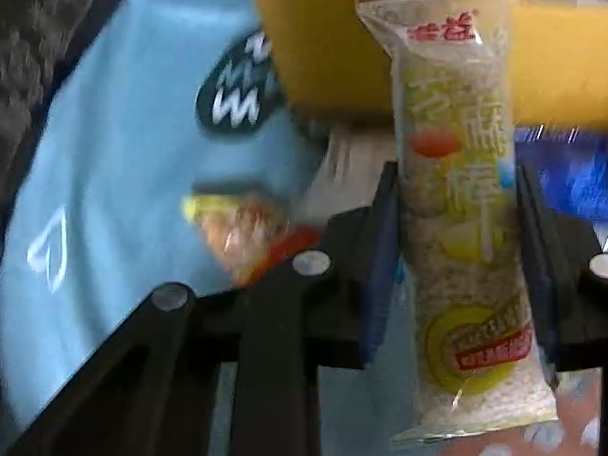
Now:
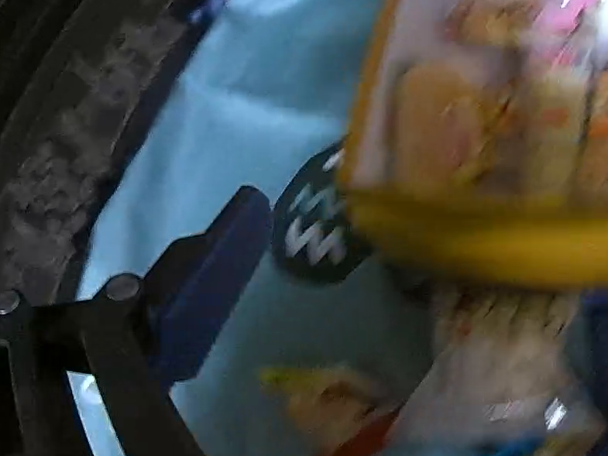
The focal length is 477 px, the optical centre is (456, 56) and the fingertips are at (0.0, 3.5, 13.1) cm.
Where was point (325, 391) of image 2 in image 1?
[238, 212]
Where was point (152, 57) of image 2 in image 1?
out of view
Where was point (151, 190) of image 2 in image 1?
[100, 76]
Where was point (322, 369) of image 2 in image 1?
[235, 198]
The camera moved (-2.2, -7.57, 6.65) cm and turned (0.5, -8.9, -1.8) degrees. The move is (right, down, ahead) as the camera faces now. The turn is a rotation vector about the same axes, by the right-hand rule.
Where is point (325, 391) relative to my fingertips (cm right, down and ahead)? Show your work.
Same point in image 1: (238, 212)
Lens distortion: too large to triangulate
Estimated depth ≈ 18.3 cm
Right of the camera ≈ -6.3 cm
Down from the camera ≈ 16.2 cm
Offset = (right, down, depth) − fingertips = (-6.3, 16.2, 18.3) − (0.0, 3.5, 13.1) = (-6.3, 12.7, 5.2) cm
If I closed now, would that point be between the fingertips? no
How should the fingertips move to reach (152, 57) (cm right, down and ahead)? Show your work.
Same point in image 1: out of view, so can't triangulate
Estimated depth ≈ 27.1 cm
Right of the camera ≈ -20.2 cm
Down from the camera ≈ 0.1 cm
Offset = (right, down, depth) − fingertips = (-20.2, 0.1, 27.1) − (0.0, 3.5, 13.1) = (-20.2, -3.4, 14.0) cm
If I closed now, would that point be between the fingertips? no
